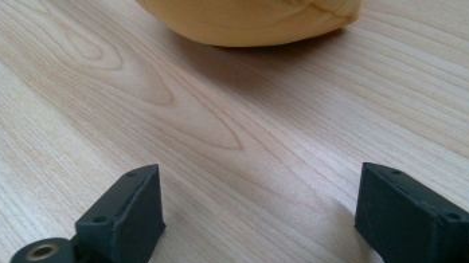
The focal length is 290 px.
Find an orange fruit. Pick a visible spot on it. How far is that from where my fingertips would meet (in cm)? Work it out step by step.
Where the fingertips would meet: at (257, 177), depth ≈ 11.2 cm
Orange fruit: at (253, 18), depth ≈ 11.8 cm
Forward = object depth - fingertip depth = 11.8 - 11.2 = 0.6 cm
Right of the fingertips ≈ -0.1 cm
Down from the fingertips ≈ -6.5 cm
Distance = √(forward² + right² + down²) = √(0.6² + (-0.1)² + (-6.5)²) = 6.5 cm
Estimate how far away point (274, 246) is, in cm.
10.2
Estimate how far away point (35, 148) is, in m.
0.12
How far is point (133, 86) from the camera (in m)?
0.14
